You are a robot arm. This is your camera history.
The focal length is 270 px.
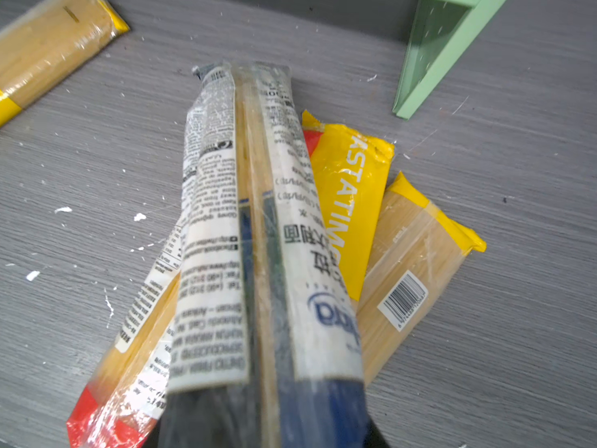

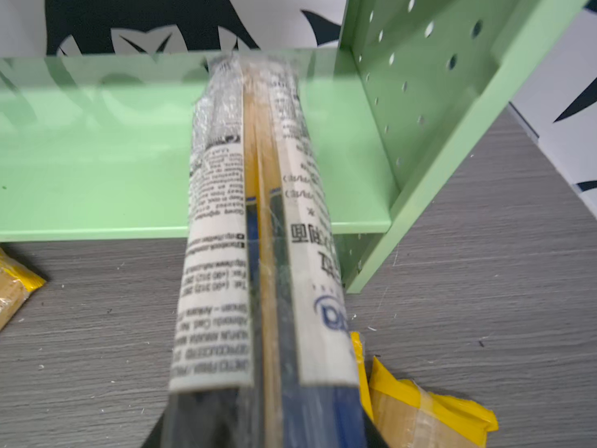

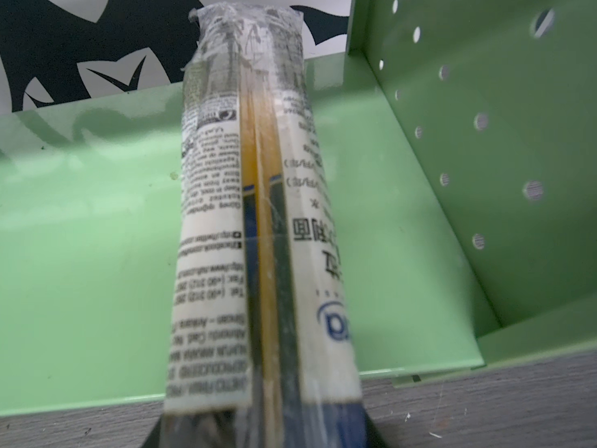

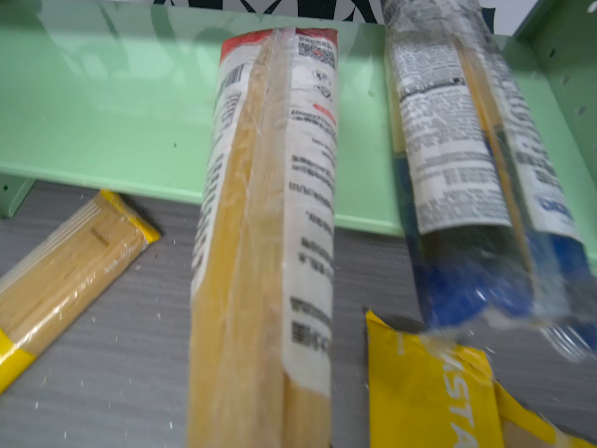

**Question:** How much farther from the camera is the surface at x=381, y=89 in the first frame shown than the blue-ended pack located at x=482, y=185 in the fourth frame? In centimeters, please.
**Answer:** 15.2 centimeters

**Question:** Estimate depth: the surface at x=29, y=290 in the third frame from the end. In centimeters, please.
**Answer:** 23.4 centimeters

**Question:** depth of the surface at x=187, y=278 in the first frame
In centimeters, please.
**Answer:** 6.9 centimeters

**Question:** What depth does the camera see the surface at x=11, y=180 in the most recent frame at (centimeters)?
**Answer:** 26.8 centimeters

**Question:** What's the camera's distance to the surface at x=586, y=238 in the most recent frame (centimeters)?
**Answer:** 17.4 centimeters

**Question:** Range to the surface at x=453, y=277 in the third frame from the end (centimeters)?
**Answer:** 29.9 centimeters

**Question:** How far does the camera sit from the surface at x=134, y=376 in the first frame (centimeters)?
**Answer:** 16.4 centimeters

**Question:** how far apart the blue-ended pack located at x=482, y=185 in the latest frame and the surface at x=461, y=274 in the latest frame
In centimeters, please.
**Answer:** 4.4 centimeters

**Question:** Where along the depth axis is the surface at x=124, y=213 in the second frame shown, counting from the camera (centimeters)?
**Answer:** 15.9 centimeters

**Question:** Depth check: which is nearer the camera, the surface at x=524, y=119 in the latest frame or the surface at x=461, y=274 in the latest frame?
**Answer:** The surface at x=461, y=274 in the latest frame

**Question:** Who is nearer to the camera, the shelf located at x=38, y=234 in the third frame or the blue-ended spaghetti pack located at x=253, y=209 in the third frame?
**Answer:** The blue-ended spaghetti pack

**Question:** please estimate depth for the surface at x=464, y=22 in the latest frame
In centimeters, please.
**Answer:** 20.7 centimeters

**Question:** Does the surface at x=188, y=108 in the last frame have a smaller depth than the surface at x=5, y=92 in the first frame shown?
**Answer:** Yes

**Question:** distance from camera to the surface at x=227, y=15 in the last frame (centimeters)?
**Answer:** 24.9 centimeters

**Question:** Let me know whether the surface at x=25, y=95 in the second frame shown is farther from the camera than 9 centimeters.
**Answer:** Yes

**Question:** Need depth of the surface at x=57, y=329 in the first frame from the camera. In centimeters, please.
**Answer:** 21.1 centimeters

